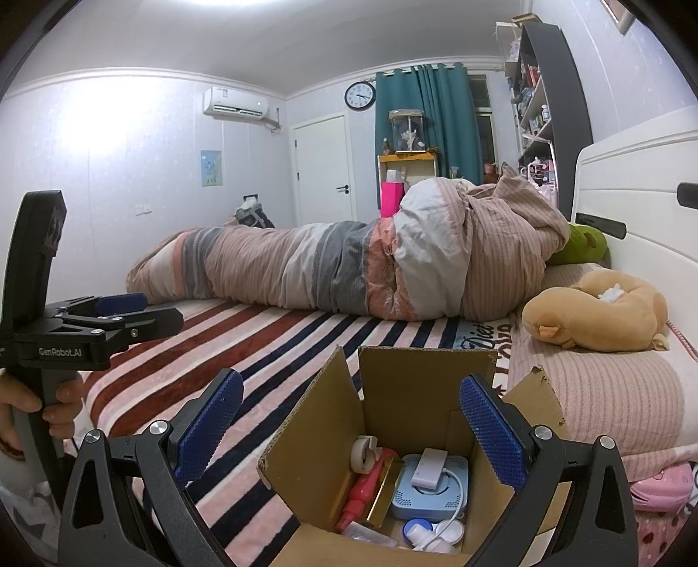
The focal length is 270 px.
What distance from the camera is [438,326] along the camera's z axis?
64.0cm

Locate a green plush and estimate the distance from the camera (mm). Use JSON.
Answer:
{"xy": [575, 248], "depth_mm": 548}

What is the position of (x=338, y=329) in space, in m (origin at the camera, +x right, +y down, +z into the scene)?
(-0.026, 0.079, 0.678)

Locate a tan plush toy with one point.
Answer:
[598, 314]

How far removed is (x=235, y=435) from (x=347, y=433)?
0.21 metres

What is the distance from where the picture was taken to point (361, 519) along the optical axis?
200 mm

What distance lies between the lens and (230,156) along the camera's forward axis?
2.50 m

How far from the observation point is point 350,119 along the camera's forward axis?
278.6 centimetres

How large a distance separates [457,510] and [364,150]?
10.957 ft

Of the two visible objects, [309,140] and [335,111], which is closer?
[335,111]

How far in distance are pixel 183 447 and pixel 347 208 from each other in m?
3.40

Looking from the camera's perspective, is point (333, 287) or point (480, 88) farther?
point (480, 88)

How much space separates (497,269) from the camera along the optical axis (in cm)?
52.1

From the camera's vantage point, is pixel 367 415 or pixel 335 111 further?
pixel 335 111

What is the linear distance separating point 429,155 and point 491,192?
6.843 feet

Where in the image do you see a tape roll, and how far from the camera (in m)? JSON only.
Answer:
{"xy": [364, 451], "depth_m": 0.251}

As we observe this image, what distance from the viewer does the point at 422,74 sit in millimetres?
2125

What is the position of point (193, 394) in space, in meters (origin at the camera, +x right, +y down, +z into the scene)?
(-0.296, 0.184, 0.427)

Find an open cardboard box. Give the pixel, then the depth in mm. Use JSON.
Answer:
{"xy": [405, 401], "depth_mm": 250}

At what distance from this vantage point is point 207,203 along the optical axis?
2.36m

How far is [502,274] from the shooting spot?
0.52 metres
